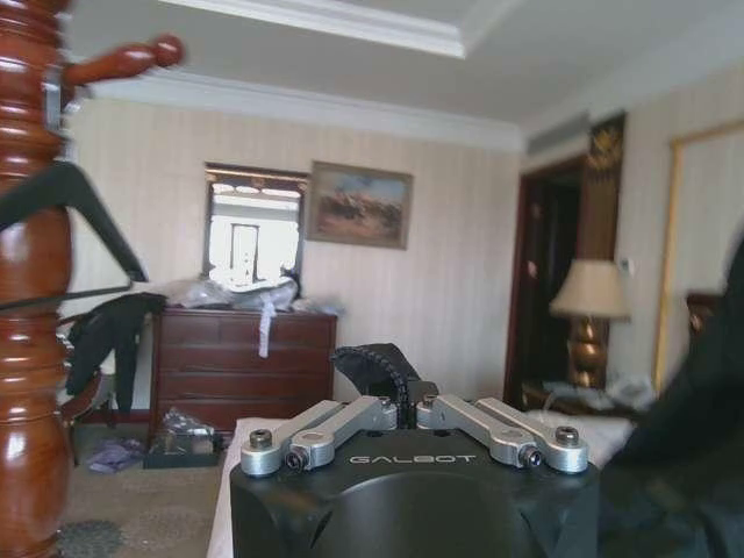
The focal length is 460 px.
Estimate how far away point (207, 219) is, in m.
3.332
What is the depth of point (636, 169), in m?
2.686
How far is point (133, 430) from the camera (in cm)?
304.8
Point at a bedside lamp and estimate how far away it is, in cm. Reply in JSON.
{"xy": [589, 297], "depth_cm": 253.4}
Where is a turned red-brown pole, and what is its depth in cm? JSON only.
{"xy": [35, 247], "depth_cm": 42.4}
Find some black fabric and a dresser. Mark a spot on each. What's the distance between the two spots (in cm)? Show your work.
Black fabric: at (109, 328), depth: about 249.2 cm
Dresser: at (210, 372), depth: about 296.4 cm
Offset across the image: about 51.0 cm
Depth offset = 296.4 - 249.2 = 47.2 cm
Straight-line distance = sqrt(offset across the image^2 + depth offset^2) = sqrt(51.0^2 + 47.2^2) = 69.5 cm
